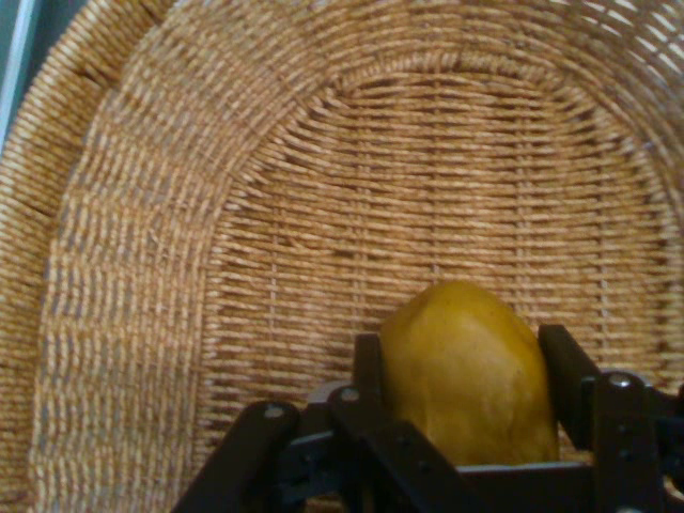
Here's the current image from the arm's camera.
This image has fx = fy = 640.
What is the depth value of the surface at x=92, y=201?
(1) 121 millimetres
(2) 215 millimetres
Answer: 2
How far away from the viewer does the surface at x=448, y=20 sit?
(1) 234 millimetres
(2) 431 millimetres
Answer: 1
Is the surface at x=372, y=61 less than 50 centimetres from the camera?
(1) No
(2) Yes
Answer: 2
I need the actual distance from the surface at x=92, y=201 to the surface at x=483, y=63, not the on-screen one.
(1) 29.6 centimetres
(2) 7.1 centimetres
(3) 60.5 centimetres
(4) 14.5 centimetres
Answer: 4
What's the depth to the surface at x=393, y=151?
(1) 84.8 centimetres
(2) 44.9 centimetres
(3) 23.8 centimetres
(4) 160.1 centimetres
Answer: 3
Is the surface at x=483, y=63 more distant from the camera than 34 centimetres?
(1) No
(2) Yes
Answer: 1
